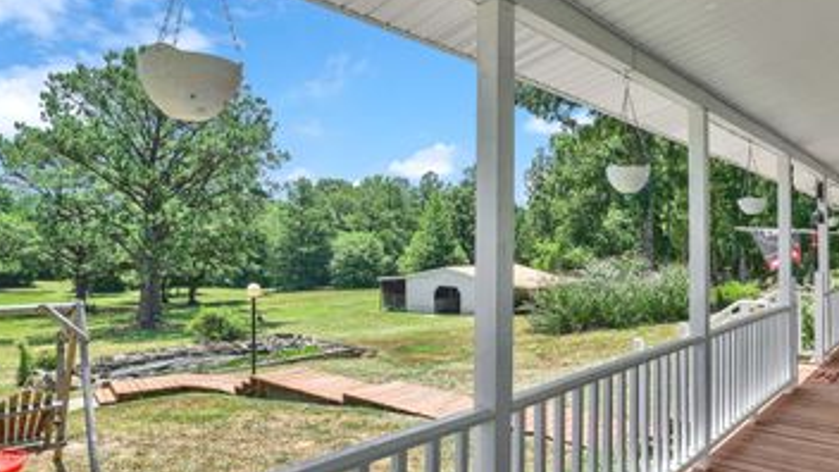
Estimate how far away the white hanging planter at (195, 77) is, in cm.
140.4
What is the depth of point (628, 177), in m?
3.564
